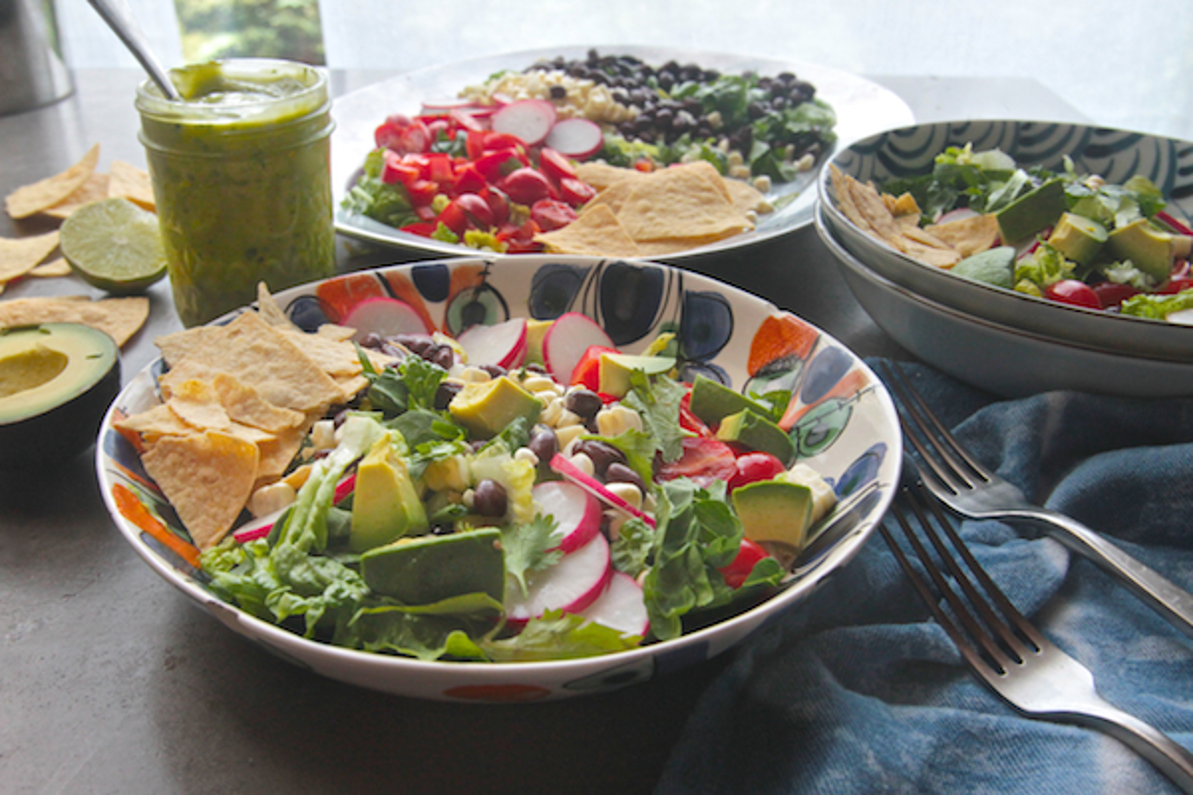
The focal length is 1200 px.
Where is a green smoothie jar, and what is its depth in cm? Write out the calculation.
Pixel: (241, 181)
Edge pixels: (237, 307), (243, 60)
Span in the image = sqrt((243 - 237)^2 + (307 - 60)^2) = 247 px
True span ≈ 8.6 cm
Distance = focal length * true span / span in the image = 1200 * 8.6 / 247 = 41.8 cm
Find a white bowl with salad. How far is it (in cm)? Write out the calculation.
Pixel: (510, 476)
Edge pixels: (104, 487), (897, 458)
Span in the image = sqrt((897 - 104)^2 + (487 - 458)^2) = 794 px
True span ≈ 21.5 cm
Distance = focal length * true span / span in the image = 1200 * 21.5 / 794 = 32.5 cm
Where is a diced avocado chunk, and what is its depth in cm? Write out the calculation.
Pixel: (438, 567)
Edge pixels: (360, 573), (504, 561)
Span in the image = sqrt((504 - 360)^2 + (573 - 561)^2) = 144 px
True span ≈ 3.4 cm
Distance = focal length * true span / span in the image = 1200 * 3.4 / 144 = 28.3 cm
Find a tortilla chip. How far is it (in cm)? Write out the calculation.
Pixel: (259, 364)
Edge pixels: (160, 340), (339, 388)
Span in the image = sqrt((339 - 160)^2 + (388 - 340)^2) = 185 px
True span ≈ 5.6 cm
Distance = focal length * true span / span in the image = 1200 * 5.6 / 185 = 36.3 cm
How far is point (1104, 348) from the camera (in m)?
0.38
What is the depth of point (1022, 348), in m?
0.39
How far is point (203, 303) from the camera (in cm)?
43.2
